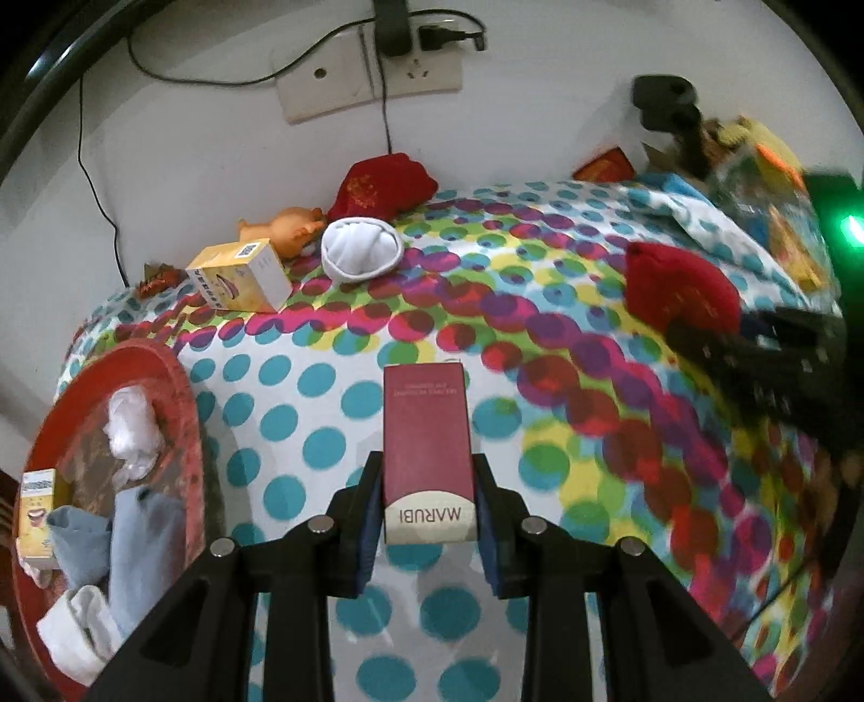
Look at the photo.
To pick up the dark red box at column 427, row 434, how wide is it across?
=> 0.027 meters.
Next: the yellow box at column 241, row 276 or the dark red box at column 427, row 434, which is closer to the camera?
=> The dark red box.
